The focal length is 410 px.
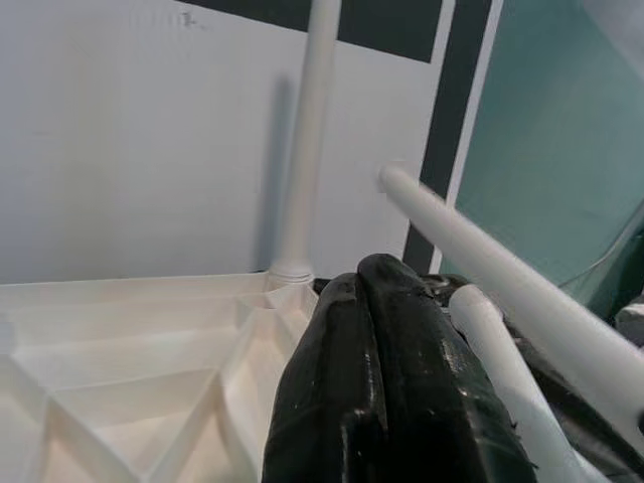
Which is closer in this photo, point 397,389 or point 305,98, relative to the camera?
point 397,389

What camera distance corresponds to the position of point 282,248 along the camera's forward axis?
1.213 feet

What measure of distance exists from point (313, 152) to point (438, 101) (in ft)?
1.016

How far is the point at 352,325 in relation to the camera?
0.071 meters

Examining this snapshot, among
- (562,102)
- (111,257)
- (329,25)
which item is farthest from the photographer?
(562,102)

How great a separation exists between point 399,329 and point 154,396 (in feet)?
0.824

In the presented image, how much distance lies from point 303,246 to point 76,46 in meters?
0.301

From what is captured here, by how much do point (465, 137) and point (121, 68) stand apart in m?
0.485

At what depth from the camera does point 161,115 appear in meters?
0.444

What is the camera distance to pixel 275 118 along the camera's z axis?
1.599 feet

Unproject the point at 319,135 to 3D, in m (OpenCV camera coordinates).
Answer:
(-0.003, -0.100, 0.364)

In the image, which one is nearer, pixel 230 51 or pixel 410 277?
pixel 410 277

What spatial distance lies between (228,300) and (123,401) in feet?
0.416

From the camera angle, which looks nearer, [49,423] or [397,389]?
[397,389]

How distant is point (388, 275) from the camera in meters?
0.085

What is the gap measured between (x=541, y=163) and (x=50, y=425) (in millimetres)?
948

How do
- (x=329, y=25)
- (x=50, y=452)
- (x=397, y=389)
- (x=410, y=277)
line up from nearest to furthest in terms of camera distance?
(x=397, y=389) → (x=410, y=277) → (x=50, y=452) → (x=329, y=25)

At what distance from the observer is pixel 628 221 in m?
1.039

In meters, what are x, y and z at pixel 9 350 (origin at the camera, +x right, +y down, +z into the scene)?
(-0.246, 0.082, 0.317)

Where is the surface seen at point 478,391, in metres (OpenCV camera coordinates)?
(0.023, 0.022, 0.060)

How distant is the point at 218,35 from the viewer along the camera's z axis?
1.431 ft

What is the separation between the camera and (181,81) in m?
0.439

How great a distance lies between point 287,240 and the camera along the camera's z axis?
36.8cm
